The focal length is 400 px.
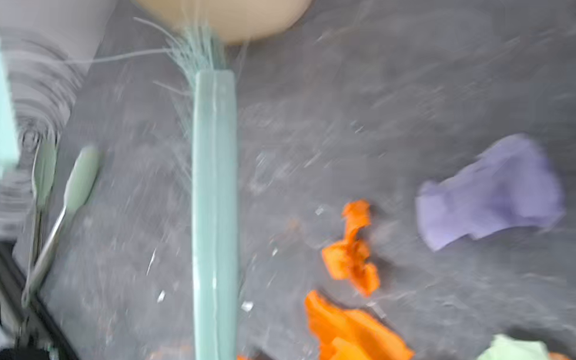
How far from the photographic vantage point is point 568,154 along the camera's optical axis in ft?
0.945

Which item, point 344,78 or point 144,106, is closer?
point 344,78

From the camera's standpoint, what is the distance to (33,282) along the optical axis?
51.9 centimetres

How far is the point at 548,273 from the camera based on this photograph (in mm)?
270

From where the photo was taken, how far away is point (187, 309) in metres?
0.389

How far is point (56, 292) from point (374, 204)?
459mm

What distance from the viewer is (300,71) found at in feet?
1.361

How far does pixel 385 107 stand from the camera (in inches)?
14.12

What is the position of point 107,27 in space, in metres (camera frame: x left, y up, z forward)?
(0.295, 0.230, 0.639)

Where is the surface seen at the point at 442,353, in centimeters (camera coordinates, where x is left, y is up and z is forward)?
(-10.3, -11.3, 28.0)

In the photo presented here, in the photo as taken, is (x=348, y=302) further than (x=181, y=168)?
No

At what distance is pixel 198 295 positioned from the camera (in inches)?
3.18

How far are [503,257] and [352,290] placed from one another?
0.333 ft

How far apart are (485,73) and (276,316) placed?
23.4cm

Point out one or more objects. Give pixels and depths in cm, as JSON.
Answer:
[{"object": "mint-green brush", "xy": [215, 230], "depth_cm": 8.1}]

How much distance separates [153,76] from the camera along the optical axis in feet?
1.762

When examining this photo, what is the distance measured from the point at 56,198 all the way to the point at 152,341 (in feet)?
1.022

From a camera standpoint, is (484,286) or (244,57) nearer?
(484,286)
